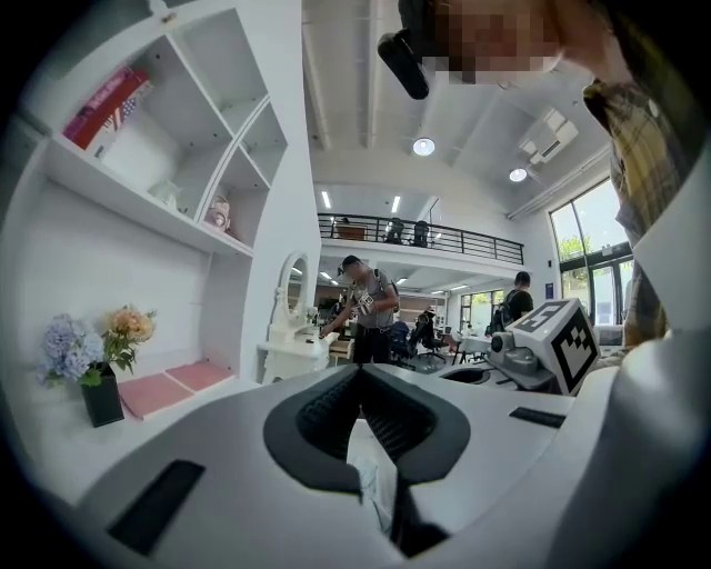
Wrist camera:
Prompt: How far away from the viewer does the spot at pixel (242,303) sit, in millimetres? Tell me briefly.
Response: Seen from the camera, the spot at pixel (242,303) lies at a depth of 587 millimetres.

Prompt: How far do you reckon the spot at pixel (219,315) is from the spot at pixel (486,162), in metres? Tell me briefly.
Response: The distance from the spot at pixel (219,315) to the spot at pixel (486,162) is 6.909 metres.

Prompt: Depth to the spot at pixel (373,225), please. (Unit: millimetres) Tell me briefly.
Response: Along the camera's viewing axis, the spot at pixel (373,225) is 4685 millimetres out.

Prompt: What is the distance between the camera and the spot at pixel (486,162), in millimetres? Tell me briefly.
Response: From the viewpoint of this photo, the spot at pixel (486,162) is 3828 millimetres away.

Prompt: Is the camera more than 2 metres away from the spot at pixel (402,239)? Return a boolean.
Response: True

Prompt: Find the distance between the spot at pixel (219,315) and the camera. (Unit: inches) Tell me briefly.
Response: The depth of the spot at pixel (219,315) is 22.8 inches.

